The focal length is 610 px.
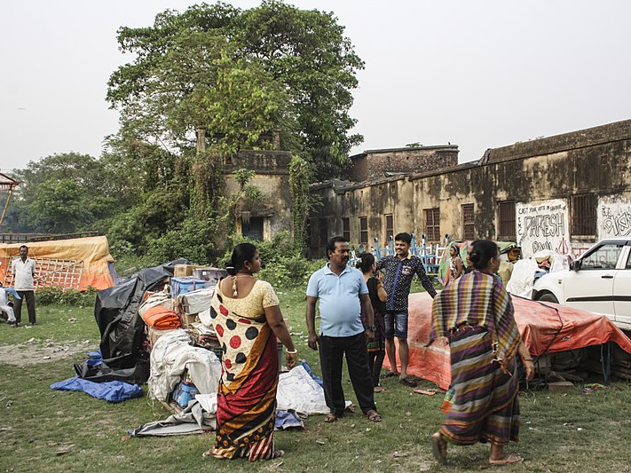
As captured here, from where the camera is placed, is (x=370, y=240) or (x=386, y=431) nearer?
(x=386, y=431)

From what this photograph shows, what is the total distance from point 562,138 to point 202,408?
13.5 metres

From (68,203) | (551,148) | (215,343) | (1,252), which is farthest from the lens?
(68,203)

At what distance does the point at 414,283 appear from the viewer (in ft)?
59.2

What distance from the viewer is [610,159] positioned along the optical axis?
579 inches

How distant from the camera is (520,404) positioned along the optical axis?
6379mm

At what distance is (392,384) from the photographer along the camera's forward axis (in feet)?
24.5

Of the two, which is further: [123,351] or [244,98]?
[244,98]

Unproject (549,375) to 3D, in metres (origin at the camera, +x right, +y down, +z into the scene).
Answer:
(2.69, 1.60, 7.07)

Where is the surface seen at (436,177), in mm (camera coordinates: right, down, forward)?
(4196, -2068, 21328)

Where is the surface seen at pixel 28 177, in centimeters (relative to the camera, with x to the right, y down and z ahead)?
(-2428, -504, 5155)

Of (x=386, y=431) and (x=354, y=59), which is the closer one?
(x=386, y=431)

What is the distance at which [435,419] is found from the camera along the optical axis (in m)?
6.01

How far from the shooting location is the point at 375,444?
530 cm

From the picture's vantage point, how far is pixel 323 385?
20.7 ft

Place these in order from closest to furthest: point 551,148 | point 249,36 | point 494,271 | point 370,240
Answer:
point 494,271 < point 551,148 < point 370,240 < point 249,36

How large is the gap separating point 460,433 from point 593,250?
253 inches

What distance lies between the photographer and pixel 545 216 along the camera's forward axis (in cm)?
1668

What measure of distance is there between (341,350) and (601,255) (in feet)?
19.2

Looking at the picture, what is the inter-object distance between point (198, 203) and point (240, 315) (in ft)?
66.2

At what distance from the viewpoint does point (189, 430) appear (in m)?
5.81

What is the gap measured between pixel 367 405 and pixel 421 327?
1954 millimetres

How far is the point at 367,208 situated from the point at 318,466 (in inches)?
859
